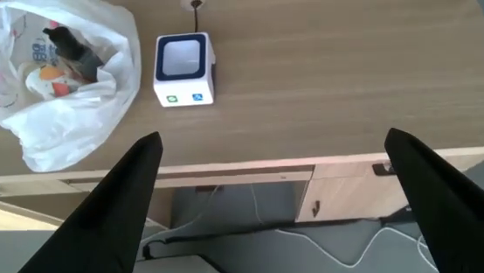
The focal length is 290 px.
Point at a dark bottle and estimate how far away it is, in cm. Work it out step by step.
Position in the image: (85, 62)
Endpoints: (65, 60), (80, 44)
Size in the image = √((80 - 65)² + (60 - 44)²) = 22 px
True size ≈ 3.5 cm
Depth = focal length × true size / size in the image = 290 × 3.5 / 22 = 46.1 cm
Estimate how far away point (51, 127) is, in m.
0.42
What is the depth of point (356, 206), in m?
0.85
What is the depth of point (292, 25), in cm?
58.6
